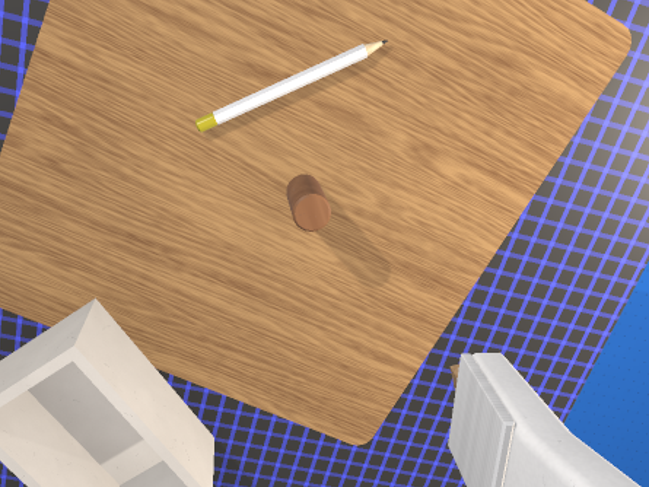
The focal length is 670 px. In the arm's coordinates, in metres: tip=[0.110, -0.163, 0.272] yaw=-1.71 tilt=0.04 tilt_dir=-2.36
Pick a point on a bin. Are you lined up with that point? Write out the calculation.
Bin: at (91, 435)
Where the gripper would land: (221, 139)
Gap right in the image: about -0.096 m
Gap up in the image: about -0.205 m
Image right, in the arm's axes = (cos(yaw), sin(yaw)) = (cos(-1.71), sin(-1.71)) = (-0.139, -0.990)
Image up, in the arm's axes = (-sin(yaw), cos(yaw)) = (0.990, -0.139)
Move = gap right * image right + gap up * image up = -0.096 * (-0.139, -0.990) + (-0.205) * (0.990, -0.139) = (-0.190, 0.124) m
Target = tip + move = (0.110, -0.163) + (-0.190, 0.124) = (-0.080, -0.039) m
Distance to move = sqrt((-0.190)^2 + 0.124^2) = 0.227 m
Lined up (within 0.02 m)? 0.227 >= 0.02, so no
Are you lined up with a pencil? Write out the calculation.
Pencil: at (288, 85)
Where the gripper would land: (221, 139)
Gap right in the image: about 0.038 m
Gap up in the image: about 0.032 m
Image right, in the arm's axes = (cos(yaw), sin(yaw)) = (cos(-1.71), sin(-1.71)) = (-0.139, -0.990)
Image up, in the arm's axes = (-sin(yaw), cos(yaw)) = (0.990, -0.139)
Move = gap right * image right + gap up * image up = 0.038 * (-0.139, -0.990) + 0.032 * (0.990, -0.139) = (0.026, -0.042) m
Target = tip + move = (0.110, -0.163) + (0.026, -0.042) = (0.136, -0.205) m
Distance to move = sqrt(0.026^2 + (-0.042)^2) = 0.049 m
Lined up (within 0.02 m)? 0.049 >= 0.02, so no
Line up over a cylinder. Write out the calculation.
Cylinder: at (308, 203)
Where the gripper would land: (221, 139)
Gap right in the image: about 0.047 m
Gap up in the image: about -0.025 m
Image right, in the arm's axes = (cos(yaw), sin(yaw)) = (cos(-1.71), sin(-1.71)) = (-0.139, -0.990)
Image up, in the arm's axes = (-sin(yaw), cos(yaw)) = (0.990, -0.139)
Move = gap right * image right + gap up * image up = 0.047 * (-0.139, -0.990) + (-0.025) * (0.990, -0.139) = (-0.031, -0.043) m
Target = tip + move = (0.110, -0.163) + (-0.031, -0.043) = (0.079, -0.206) m
Distance to move = sqrt((-0.031)^2 + (-0.043)^2) = 0.053 m
Lined up before the move (within 0.02 m)? 0.053 >= 0.02, so no
